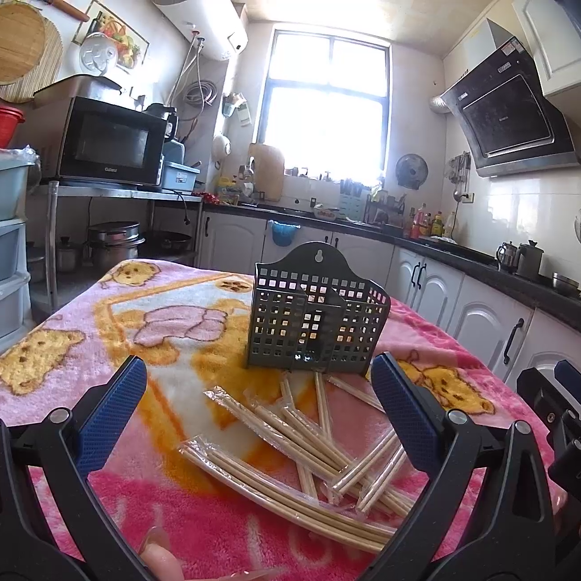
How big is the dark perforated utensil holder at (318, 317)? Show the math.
Actual span ≈ 17.4 cm
Opposite edges: (314, 370), (327, 244)
Span in the image = √((327 - 314)² + (370 - 244)²) = 127 px
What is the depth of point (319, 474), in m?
0.181
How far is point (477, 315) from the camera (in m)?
0.658
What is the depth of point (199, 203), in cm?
165.6
